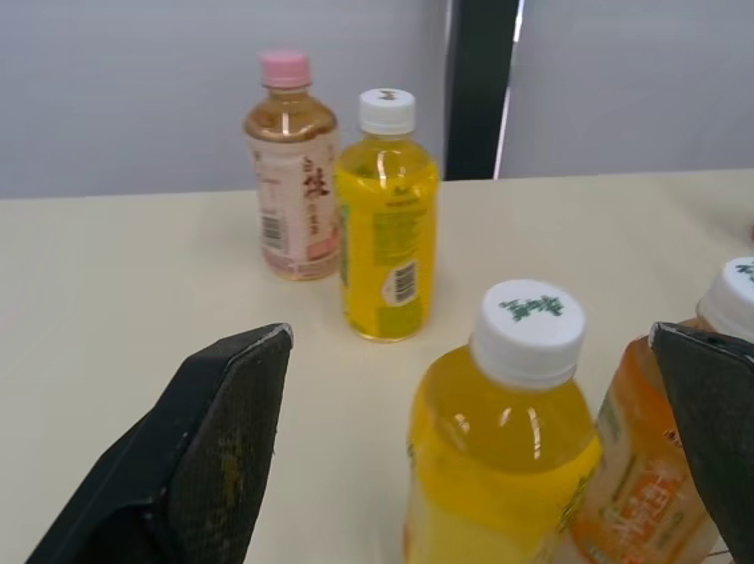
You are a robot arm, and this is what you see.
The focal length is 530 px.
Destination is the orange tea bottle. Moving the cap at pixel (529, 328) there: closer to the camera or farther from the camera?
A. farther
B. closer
A
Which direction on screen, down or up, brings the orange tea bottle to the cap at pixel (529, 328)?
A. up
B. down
A
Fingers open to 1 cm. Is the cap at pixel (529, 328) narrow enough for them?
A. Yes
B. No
B
